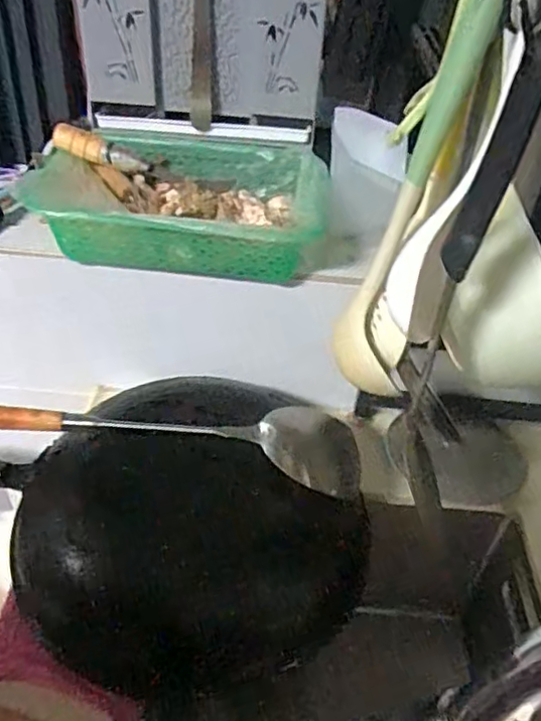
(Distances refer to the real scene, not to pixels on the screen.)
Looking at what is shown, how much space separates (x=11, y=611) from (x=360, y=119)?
0.498 meters

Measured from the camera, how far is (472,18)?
1.098 feet

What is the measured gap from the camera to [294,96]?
58.3cm

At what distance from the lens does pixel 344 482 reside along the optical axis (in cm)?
53.4

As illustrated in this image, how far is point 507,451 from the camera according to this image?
2.079 feet

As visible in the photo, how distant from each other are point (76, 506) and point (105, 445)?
0.053 metres

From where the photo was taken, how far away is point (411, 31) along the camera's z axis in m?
0.549

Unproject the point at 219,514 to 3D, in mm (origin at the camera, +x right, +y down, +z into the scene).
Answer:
(-41, 124, 527)

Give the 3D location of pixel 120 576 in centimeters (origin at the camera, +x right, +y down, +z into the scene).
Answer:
(-11.9, 17.1, 51.8)

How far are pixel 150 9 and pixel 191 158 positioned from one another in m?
0.132

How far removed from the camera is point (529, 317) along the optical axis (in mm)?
404

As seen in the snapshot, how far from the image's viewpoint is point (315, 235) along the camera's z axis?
0.519m

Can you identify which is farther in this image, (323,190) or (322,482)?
(323,190)

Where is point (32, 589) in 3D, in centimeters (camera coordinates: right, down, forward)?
(-18.5, 17.9, 51.0)

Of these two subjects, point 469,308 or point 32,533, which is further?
point 32,533

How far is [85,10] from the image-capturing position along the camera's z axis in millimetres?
544

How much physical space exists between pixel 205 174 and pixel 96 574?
374mm

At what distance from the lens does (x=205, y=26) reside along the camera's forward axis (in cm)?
55.0

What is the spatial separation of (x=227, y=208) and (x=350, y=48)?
0.175 meters

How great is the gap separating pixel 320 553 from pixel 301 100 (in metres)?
0.398

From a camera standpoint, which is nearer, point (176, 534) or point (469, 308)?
point (469, 308)

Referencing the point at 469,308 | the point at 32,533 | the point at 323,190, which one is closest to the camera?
the point at 469,308

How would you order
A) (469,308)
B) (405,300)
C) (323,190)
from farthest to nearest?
(323,190)
(469,308)
(405,300)
